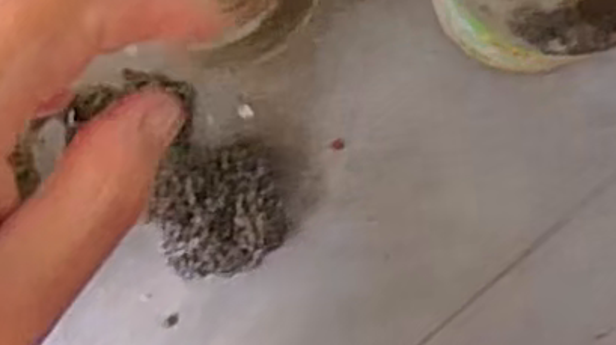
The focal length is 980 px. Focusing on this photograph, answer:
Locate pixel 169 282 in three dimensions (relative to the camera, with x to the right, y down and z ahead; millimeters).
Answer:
(-82, 65, 580)

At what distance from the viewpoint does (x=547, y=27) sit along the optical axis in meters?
0.424

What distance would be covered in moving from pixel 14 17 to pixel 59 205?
0.041 meters

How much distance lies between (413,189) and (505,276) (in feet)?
0.242

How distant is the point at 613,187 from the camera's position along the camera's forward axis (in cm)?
56.5

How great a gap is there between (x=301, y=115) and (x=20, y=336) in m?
0.373

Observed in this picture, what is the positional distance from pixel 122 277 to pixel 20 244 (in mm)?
376

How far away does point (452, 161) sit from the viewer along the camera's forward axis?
1.874 feet

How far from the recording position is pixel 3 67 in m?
0.202

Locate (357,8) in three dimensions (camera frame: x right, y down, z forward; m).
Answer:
(0.028, -0.094, 0.563)

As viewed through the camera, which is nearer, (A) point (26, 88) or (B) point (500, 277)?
(A) point (26, 88)

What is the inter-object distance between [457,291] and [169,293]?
169mm

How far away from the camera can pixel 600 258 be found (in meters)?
0.565

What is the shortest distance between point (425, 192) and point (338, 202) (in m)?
0.052

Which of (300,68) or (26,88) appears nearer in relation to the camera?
(26,88)

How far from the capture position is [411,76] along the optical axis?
1.865 ft

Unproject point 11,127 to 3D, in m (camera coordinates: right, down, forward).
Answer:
(-0.061, -0.009, 0.205)

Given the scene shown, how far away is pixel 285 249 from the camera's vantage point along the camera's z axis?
0.579 meters

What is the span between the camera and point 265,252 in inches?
21.86

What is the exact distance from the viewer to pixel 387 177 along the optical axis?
57.7cm

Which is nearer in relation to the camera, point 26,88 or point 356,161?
point 26,88
